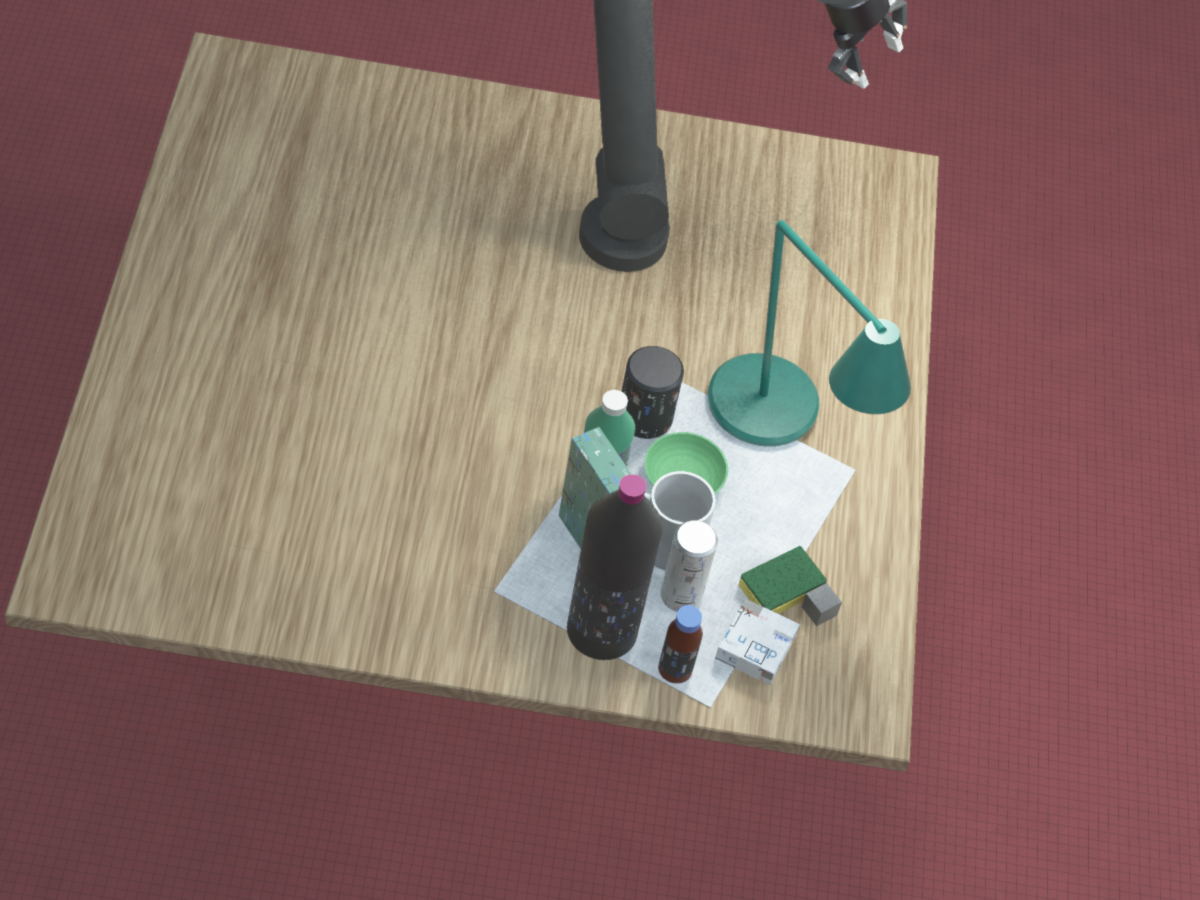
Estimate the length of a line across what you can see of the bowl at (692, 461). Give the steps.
Actual span: about 10.7 cm
Endpoints: (645, 456), (727, 466)
Apparent span = sqrt((727 - 645)^2 + (466 - 456)^2) = 83 px
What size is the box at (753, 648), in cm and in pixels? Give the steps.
Actual span: about 8.6 cm
Endpoints: (742, 671), (771, 611)
Apparent span = sqrt((771 - 742)^2 + (671 - 611)^2) = 67 px
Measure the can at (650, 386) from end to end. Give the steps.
Actual span: about 12.4 cm
Endpoints: (639, 437), (660, 347)
Apparent span = sqrt((660 - 639)^2 + (437 - 347)^2) = 92 px
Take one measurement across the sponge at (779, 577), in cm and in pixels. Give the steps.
Actual span: about 6.6 cm
Endpoints: (771, 560), (794, 605)
Apparent span = sqrt((794 - 771)^2 + (605 - 560)^2) = 51 px
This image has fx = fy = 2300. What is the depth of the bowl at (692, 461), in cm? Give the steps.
Distance = focal length * actual span / apparent span = 2300 * 10.7 / 83 = 296.5 cm
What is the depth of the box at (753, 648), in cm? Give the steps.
Distance = focal length * actual span / apparent span = 2300 * 8.6 / 67 = 295.2 cm
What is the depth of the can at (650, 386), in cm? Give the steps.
Distance = focal length * actual span / apparent span = 2300 * 12.4 / 92 = 310.0 cm
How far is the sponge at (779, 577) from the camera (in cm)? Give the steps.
Distance = focal length * actual span / apparent span = 2300 * 6.6 / 51 = 297.6 cm
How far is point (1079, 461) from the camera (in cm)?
383.5
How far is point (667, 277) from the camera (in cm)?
315.8
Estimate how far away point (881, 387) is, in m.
2.68
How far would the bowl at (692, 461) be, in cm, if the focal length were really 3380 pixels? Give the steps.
Distance = focal length * actual span / apparent span = 3380 * 10.7 / 83 = 435.7 cm
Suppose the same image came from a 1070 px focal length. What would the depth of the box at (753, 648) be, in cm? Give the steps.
Distance = focal length * actual span / apparent span = 1070 * 8.6 / 67 = 137.3 cm
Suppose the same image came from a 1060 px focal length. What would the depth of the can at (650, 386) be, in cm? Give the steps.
Distance = focal length * actual span / apparent span = 1060 * 12.4 / 92 = 142.9 cm
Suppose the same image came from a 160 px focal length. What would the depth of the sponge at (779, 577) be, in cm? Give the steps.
Distance = focal length * actual span / apparent span = 160 * 6.6 / 51 = 20.7 cm
